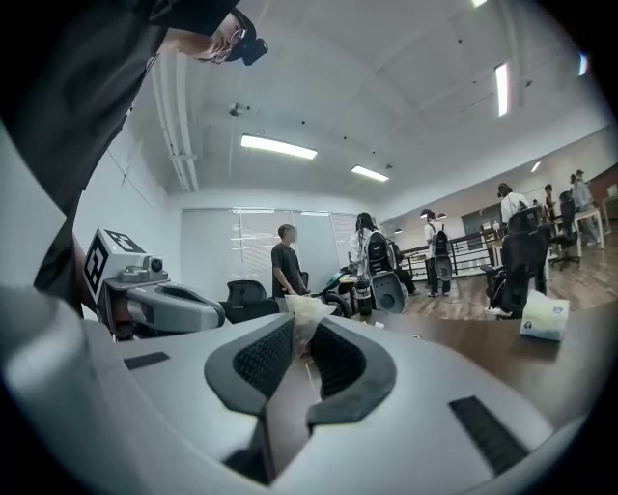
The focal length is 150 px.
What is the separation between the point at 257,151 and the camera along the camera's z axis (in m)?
2.719

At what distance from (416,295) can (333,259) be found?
81.85 inches

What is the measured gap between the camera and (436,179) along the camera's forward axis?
2.924m

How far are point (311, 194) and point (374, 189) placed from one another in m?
2.782

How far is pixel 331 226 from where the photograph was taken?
3.616 metres

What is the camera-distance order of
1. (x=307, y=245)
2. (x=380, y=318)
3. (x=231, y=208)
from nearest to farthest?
1. (x=380, y=318)
2. (x=231, y=208)
3. (x=307, y=245)

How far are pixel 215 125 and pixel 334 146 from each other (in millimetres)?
2533

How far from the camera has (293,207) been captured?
3241 mm

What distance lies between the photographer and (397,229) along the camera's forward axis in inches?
202.78

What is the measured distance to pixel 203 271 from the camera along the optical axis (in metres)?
2.204

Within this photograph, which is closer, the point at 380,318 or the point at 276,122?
the point at 380,318

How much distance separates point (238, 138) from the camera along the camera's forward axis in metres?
2.318

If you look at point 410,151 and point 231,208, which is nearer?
point 231,208

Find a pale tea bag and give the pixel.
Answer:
(300,312)

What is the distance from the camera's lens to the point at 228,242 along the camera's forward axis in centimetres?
249.7

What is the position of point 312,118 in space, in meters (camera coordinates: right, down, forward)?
(0.116, -2.402, 2.278)

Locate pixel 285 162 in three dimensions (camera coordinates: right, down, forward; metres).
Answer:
(-0.522, -2.031, 3.349)

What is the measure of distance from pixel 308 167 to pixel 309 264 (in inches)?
100.72
